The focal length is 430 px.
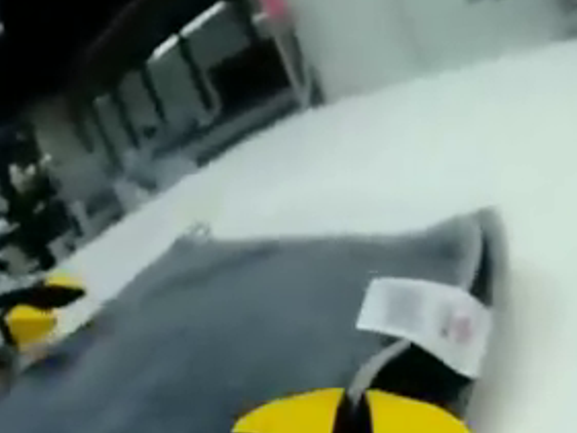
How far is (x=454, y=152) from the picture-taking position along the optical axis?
0.417 meters

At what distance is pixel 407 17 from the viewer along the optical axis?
7.971 feet

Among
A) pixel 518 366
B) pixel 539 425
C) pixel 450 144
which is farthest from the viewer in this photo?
pixel 450 144

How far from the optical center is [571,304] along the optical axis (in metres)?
0.166

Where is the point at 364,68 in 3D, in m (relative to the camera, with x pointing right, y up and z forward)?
(0.503, 0.999, 2.775)

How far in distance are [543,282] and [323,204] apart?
280 millimetres

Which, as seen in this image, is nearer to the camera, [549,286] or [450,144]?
[549,286]

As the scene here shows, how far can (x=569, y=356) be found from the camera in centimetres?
14.2

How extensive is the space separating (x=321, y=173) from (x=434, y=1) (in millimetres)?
2280

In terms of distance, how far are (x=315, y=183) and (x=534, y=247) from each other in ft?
1.103

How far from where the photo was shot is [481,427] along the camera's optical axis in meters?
0.138

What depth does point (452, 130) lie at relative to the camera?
0.493 metres

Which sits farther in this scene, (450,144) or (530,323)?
(450,144)

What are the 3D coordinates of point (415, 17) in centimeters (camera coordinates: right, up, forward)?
(77.3, 123.8, 240.3)

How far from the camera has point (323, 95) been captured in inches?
120.32

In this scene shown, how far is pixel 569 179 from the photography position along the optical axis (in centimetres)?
26.0

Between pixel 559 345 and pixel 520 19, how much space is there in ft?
8.395

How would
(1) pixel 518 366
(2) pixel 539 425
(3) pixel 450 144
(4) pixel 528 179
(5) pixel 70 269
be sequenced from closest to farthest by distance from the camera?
(2) pixel 539 425, (1) pixel 518 366, (4) pixel 528 179, (3) pixel 450 144, (5) pixel 70 269

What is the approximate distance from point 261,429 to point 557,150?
13.27 inches

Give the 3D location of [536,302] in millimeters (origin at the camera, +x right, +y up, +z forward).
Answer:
(117, -43, 180)

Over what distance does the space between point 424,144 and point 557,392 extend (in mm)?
388

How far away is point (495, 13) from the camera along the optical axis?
2.121m

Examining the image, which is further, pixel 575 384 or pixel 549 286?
pixel 549 286
